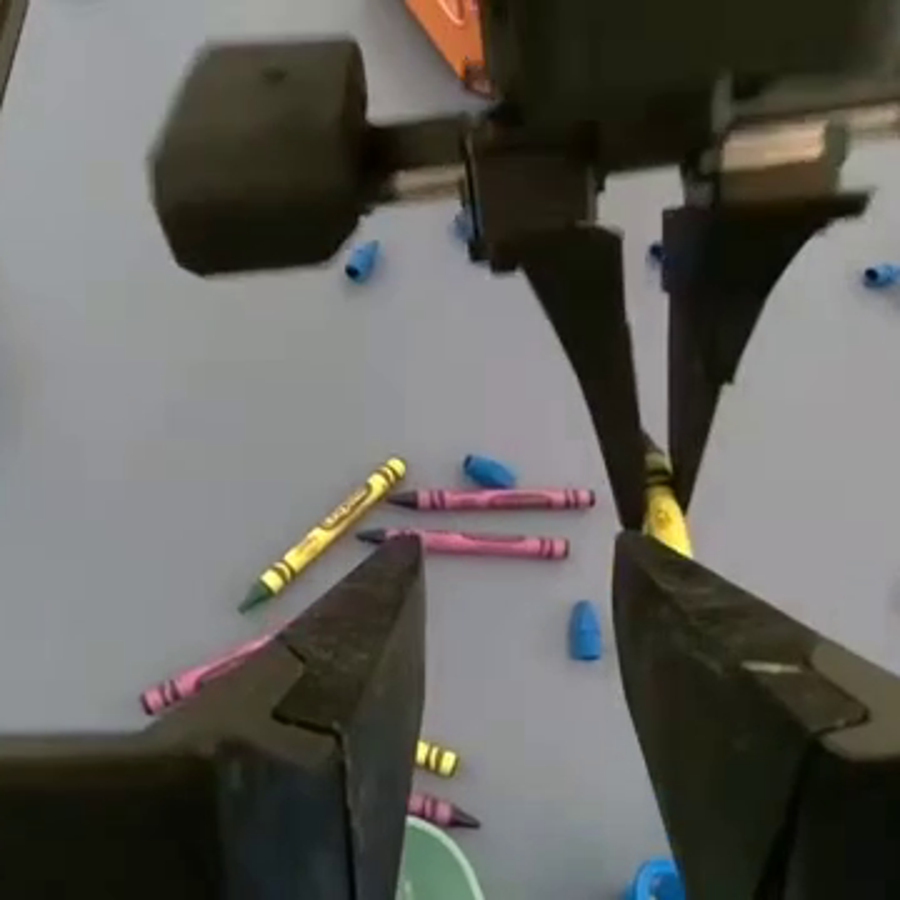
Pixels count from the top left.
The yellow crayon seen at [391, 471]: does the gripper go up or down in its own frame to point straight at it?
The gripper should go down.
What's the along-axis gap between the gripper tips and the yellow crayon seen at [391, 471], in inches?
9.1 in or so.
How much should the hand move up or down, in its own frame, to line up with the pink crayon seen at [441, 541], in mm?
Move 104 mm down.
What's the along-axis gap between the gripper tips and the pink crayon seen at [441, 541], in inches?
8.4 in or so.
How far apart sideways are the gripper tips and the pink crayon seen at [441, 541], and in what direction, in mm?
My estimate is 12 mm to the left.
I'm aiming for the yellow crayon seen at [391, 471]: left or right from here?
Left, no doubt.
